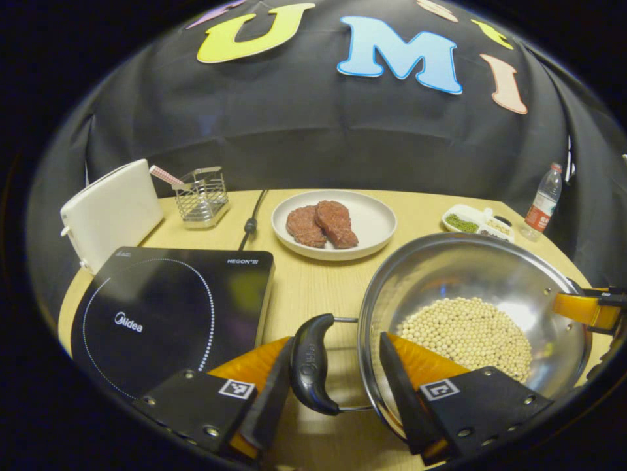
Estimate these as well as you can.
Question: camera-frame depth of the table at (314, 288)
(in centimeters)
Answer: Roughly 25.3 cm from the viewpoint.

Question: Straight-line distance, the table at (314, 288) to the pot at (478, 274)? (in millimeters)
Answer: They're about 214 mm apart.

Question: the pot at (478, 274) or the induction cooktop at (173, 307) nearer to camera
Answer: The induction cooktop is closest.

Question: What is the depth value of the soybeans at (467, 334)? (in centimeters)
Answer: Close to 15.9 cm.

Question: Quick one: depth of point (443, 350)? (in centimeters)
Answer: 15.0 cm.

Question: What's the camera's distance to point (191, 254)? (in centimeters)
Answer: Roughly 22.5 cm.

